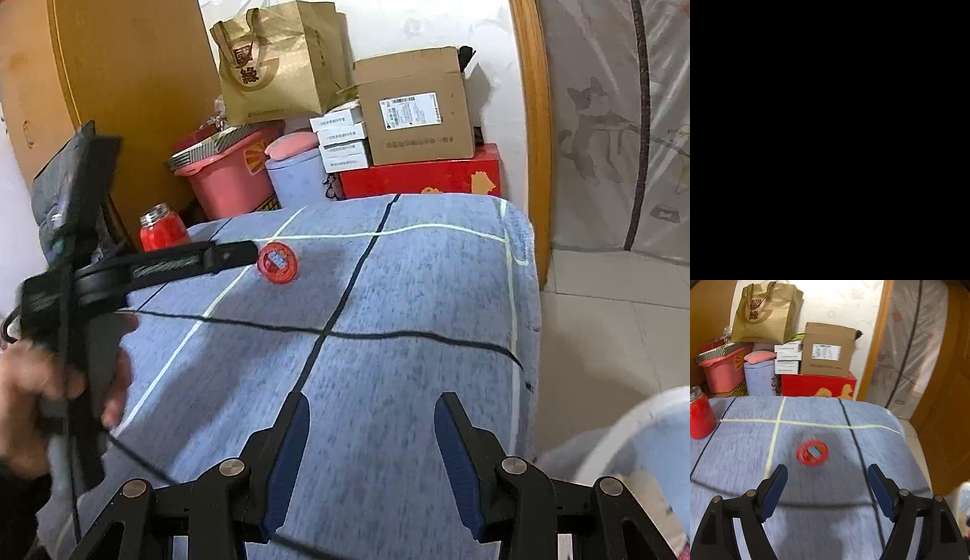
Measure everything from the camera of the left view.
1. Report the depth value at the spot at <479, 95>. In cm, please.
Approximately 74.8 centimeters.
2. The spot at <466, 339> — depth, in cm?
Around 23.5 centimeters.
3. I want the one farther from the camera, the spot at <233, 231> or the spot at <326, 554>.
The farther one is the spot at <233, 231>.
4. Any idea how far the spot at <233, 231> is from the spot at <479, 95>, in cm?
Roughly 69.6 centimeters.
5. Compare the spot at <615, 290> with the spot at <221, 312>: which one is closer to the camera?
Going with the spot at <221, 312>.
6. Between the spot at <221, 312> and the spot at <283, 270>, how far is it, in cm?
approx 8.3 centimeters
7. Distance from the spot at <615, 290> to the spot at <466, 339>, in cm?
My estimate is 107.1 centimeters.
8. Report the depth value at the spot at <283, 270>. In cm, please.
Depth: 36.4 centimeters.
